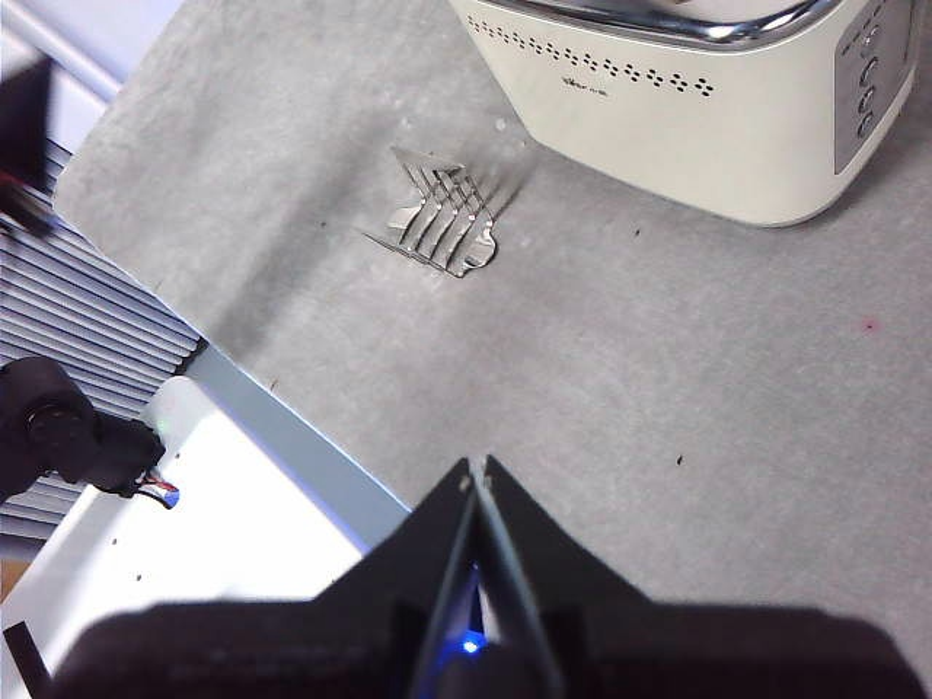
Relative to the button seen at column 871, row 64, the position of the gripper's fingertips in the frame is lower.
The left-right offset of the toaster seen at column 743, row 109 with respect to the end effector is 12.6 centimetres to the right.
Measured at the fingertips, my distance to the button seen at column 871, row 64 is 31.5 centimetres.
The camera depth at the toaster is 31.3 centimetres.
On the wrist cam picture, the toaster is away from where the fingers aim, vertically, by 6.4 centimetres up.
